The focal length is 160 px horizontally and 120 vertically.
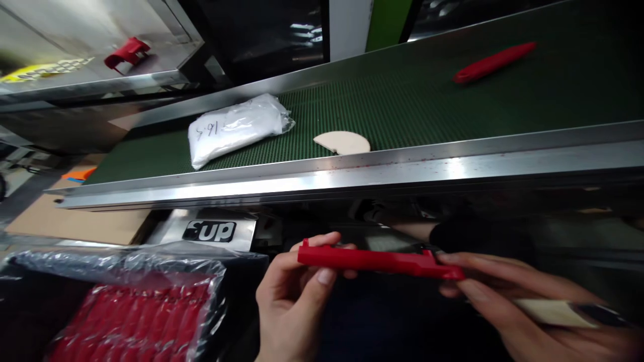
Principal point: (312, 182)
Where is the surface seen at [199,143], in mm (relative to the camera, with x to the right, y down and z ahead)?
(-228, -103, 322)

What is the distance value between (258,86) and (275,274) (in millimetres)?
481

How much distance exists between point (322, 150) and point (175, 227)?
1.995ft

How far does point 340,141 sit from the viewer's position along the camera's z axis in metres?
0.247

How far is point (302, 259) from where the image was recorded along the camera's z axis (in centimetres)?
12.9

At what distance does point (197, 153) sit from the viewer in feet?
1.026

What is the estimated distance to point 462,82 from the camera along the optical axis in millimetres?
242

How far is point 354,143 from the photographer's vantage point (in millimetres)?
238

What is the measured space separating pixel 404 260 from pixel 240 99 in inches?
20.02

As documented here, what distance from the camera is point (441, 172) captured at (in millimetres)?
195

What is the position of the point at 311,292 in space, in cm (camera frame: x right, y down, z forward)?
(0.0, 11.7, 12.8)

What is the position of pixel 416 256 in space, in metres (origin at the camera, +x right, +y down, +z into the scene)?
(0.080, 0.076, 0.123)

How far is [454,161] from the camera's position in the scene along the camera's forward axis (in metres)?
0.195

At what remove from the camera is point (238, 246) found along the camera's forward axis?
482mm

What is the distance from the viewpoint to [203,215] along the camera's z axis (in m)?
0.536
